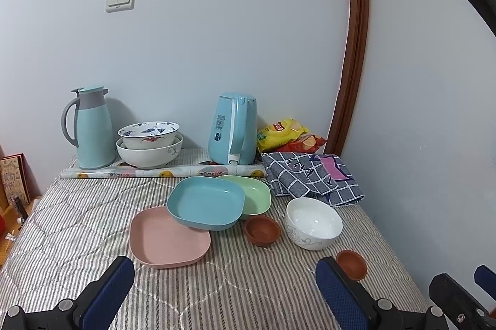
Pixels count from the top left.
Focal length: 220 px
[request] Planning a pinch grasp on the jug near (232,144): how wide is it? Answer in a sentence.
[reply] I'd estimate 12.8 cm.
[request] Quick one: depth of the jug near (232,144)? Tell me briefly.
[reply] 54.1 cm, roughly.
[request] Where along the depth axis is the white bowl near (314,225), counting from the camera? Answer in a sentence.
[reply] The white bowl near (314,225) sits about 43.6 cm away.
